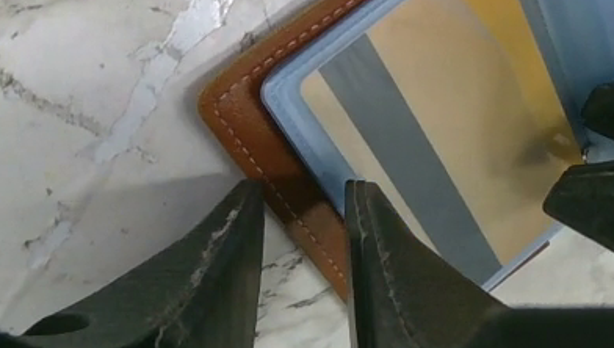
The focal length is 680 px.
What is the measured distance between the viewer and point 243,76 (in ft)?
0.462

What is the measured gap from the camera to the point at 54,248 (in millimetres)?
145

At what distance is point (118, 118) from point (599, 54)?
0.120m

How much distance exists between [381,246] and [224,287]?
0.078 feet

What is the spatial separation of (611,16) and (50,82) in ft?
0.442

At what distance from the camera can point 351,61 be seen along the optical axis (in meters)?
0.146

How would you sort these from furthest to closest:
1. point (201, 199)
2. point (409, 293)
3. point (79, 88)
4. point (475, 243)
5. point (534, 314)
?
point (475, 243), point (201, 199), point (79, 88), point (409, 293), point (534, 314)

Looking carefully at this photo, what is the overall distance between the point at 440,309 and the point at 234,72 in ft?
0.253

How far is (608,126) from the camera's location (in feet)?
0.560

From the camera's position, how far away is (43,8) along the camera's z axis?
12.3 centimetres

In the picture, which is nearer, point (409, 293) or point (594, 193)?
point (409, 293)

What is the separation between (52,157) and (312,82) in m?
0.054

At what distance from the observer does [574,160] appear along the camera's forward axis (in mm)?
183

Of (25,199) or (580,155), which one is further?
(580,155)

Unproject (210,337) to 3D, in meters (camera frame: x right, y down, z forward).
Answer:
(-0.012, 0.021, 0.090)

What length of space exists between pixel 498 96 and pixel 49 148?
0.103m

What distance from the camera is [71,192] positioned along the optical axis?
0.140m

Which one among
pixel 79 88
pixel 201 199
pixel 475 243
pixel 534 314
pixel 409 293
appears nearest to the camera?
pixel 534 314

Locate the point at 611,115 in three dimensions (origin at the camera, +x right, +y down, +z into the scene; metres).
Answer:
(0.078, -0.015, 0.168)

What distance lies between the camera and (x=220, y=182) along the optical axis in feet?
0.502

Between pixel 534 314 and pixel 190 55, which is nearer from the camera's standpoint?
pixel 534 314

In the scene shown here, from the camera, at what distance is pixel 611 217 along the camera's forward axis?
0.148m

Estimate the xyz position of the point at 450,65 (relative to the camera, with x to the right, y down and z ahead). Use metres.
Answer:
(0.033, -0.025, 0.155)
